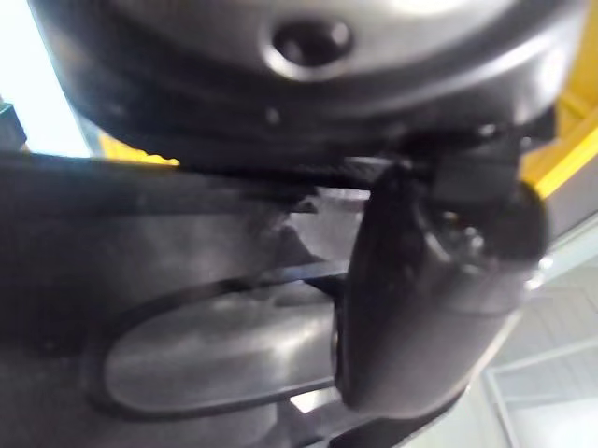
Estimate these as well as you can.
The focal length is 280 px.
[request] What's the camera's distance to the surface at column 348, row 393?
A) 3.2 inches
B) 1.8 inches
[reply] A)
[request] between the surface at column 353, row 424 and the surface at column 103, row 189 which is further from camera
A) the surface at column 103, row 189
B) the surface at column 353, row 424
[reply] B)
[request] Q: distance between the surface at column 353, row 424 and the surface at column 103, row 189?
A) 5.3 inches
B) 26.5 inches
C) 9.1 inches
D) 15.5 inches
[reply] A)
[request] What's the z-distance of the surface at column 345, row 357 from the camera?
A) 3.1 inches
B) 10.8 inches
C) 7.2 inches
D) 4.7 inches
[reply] A)
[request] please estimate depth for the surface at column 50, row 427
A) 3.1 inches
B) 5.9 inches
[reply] A)
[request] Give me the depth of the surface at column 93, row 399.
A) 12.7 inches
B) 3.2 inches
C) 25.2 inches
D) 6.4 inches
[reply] B)
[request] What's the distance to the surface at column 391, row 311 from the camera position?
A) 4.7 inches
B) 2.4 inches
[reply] B)
